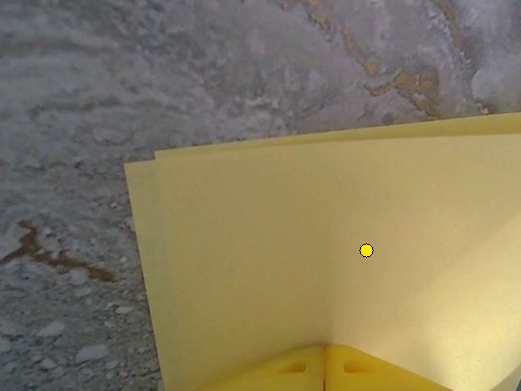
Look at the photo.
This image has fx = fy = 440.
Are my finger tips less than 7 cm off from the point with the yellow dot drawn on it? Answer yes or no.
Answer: Yes
